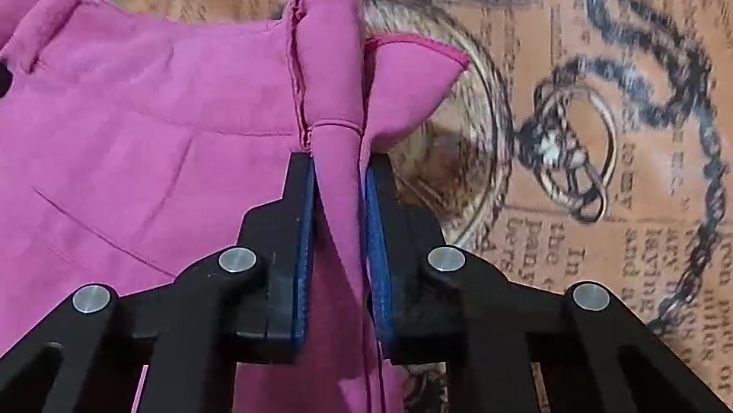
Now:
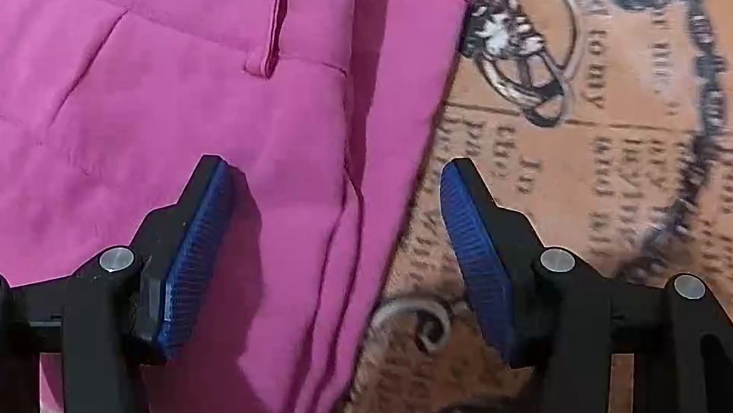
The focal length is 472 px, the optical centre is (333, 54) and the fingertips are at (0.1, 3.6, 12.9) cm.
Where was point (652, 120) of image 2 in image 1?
[669, 215]
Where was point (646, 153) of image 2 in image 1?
[664, 241]
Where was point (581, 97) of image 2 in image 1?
[614, 200]
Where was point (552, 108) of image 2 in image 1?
[592, 209]
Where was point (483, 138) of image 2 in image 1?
[540, 234]
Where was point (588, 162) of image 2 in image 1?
[620, 250]
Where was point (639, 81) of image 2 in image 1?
[660, 184]
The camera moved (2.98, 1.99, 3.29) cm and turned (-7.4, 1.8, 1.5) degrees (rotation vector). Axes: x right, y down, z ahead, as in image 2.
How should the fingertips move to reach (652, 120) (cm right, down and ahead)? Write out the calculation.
Same point in image 1: (669, 215)
Lens distortion: too large to triangulate
Estimated depth ≈ 11.4 cm
Right of the camera ≈ 9.3 cm
Down from the camera ≈ 1.9 cm
From the fingertips = (right, down, depth) - fingertips = (9.3, 1.9, 11.4) - (0.1, 3.6, 12.9) = (9.2, -1.7, -1.5) cm
Is that point where the fingertips would close? no
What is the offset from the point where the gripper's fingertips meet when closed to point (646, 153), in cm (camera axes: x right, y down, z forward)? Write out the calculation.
Same point in image 1: (664, 241)
Lens distortion: too large to triangulate
Estimated depth ≈ 11.0 cm
Right of the camera ≈ 8.9 cm
Down from the camera ≈ 2.8 cm
From the fingertips = (right, down, depth) - fingertips = (8.9, 2.8, 11.0) - (0.1, 3.6, 12.9) = (8.8, -0.8, -1.9) cm
Is that point where the fingertips would close? no
